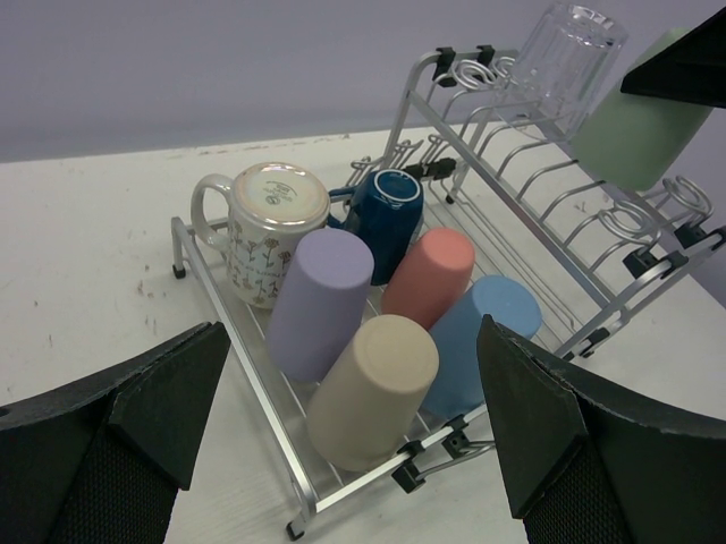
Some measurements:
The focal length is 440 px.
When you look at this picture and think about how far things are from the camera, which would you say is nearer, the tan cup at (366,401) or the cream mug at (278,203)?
Going with the tan cup.
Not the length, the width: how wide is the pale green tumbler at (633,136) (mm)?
It's about 71 mm across.
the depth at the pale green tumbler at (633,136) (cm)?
I'd say 32.8 cm.
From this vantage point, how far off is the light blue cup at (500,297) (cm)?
About 34.9 cm from the camera.
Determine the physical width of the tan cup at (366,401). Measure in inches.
2.6 in or so.
